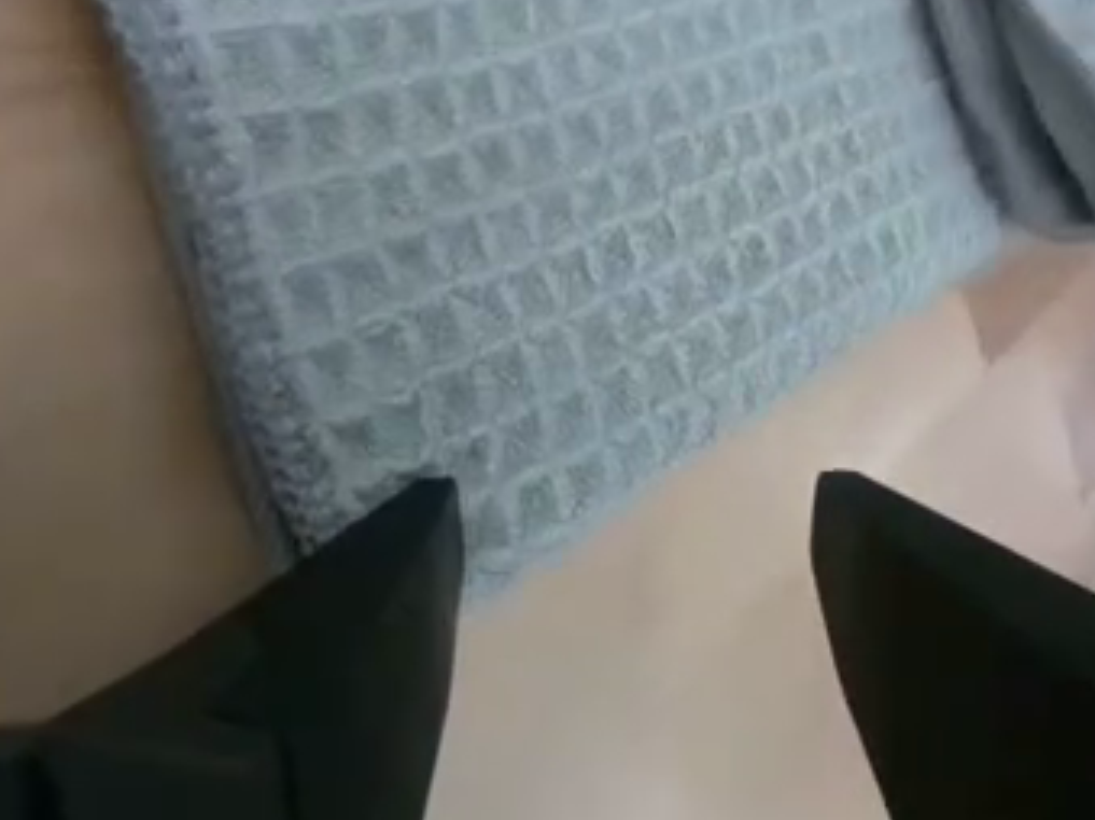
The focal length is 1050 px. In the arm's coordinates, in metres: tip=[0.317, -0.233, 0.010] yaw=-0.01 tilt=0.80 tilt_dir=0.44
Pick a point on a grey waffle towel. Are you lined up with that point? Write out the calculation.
Grey waffle towel: at (592, 133)
Spot straight below the gripper: (555, 508)
Offset right in the image ≈ 0.007 m
Offset up in the image ≈ 0.043 m
Image right, in the arm's axes = (cos(yaw), sin(yaw)) = (cos(-0.01), sin(-0.01)) = (1.000, -0.010)
Image up, in the arm's axes = (-sin(yaw), cos(yaw)) = (0.010, 1.000)
Move = offset right · image right + offset up · image up = 0.007 · (1.000, -0.010) + 0.043 · (0.010, 1.000) = (0.007, 0.043) m
New position = tip + move = (0.317, -0.233) + (0.007, 0.043) = (0.324, -0.190) m
Length of the move = √(0.007² + 0.043²) = 0.044 m
Lined up (within 0.02 m)? 0.044 ≥ 0.02, so no
